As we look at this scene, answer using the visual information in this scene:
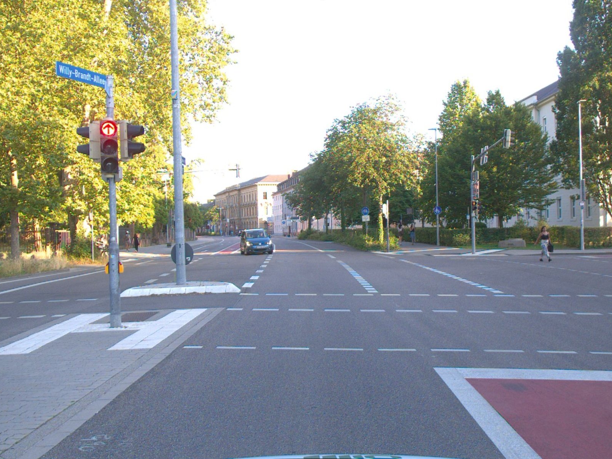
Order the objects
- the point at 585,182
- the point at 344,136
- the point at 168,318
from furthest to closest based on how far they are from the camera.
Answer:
the point at 344,136, the point at 585,182, the point at 168,318

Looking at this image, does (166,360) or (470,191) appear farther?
(470,191)

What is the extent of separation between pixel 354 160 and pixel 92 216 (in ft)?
60.1

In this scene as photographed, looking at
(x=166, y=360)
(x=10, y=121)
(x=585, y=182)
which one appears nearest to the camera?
(x=166, y=360)

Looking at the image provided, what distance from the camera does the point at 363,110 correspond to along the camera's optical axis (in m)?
43.1

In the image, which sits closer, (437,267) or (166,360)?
(166,360)

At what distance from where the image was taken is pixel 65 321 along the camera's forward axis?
11.2m

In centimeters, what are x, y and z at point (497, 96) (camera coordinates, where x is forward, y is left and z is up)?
(4730, -1478, 977)

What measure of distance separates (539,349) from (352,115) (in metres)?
43.5

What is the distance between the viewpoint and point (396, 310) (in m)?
12.0

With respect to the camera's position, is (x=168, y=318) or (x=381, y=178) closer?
(x=168, y=318)

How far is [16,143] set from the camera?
2674 centimetres

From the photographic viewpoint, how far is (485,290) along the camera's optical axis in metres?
16.0

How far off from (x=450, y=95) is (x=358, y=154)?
16.3m

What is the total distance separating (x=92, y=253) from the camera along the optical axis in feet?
122

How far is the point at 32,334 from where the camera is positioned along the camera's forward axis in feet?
32.4

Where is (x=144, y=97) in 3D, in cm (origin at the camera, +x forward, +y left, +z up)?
(3788, 986, 769)

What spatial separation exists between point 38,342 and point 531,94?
63620mm

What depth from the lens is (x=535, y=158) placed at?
44.2m

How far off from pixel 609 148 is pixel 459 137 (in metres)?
12.8

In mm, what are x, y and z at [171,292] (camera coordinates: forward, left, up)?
(15436, 3349, -1488)

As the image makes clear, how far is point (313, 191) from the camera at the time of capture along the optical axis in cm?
6843

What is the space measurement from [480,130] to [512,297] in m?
34.2
